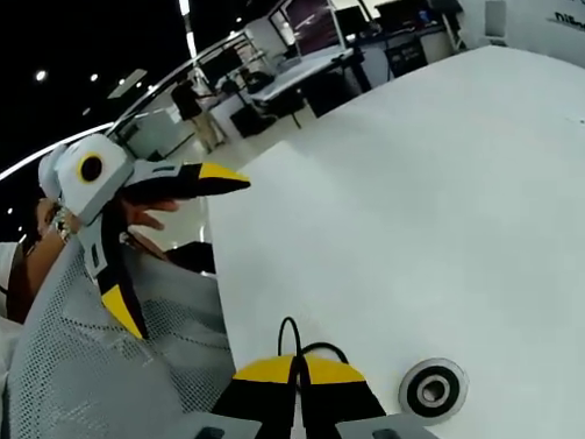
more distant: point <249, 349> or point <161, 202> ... Point <161, 202>
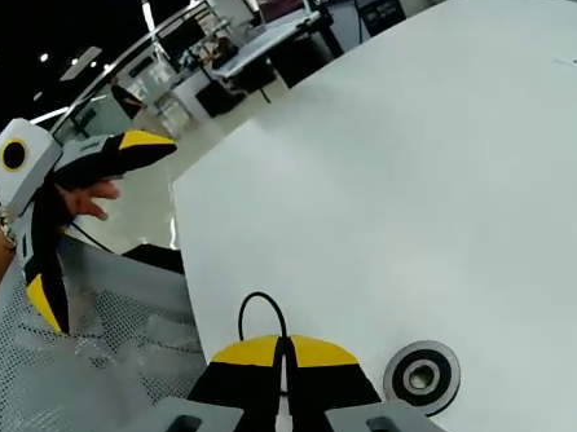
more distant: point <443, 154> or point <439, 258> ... Point <443, 154>
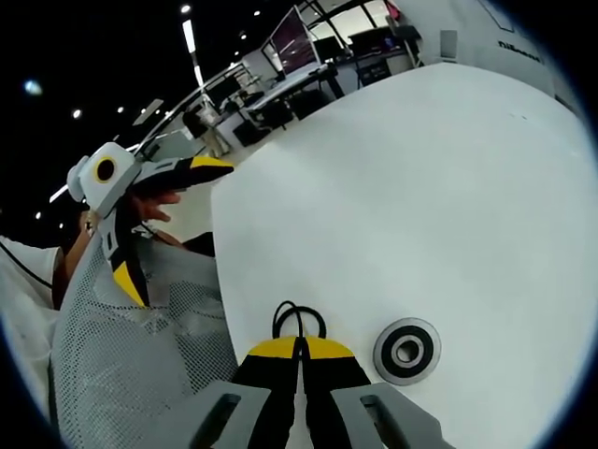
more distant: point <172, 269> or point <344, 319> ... Point <172, 269>
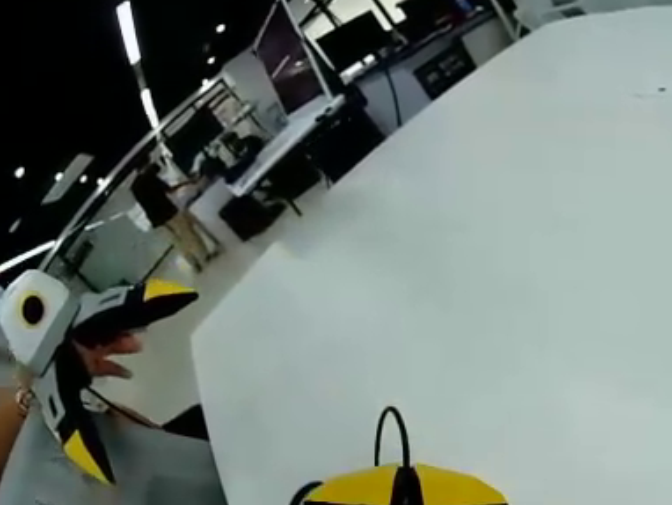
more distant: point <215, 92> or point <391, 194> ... Point <215, 92>
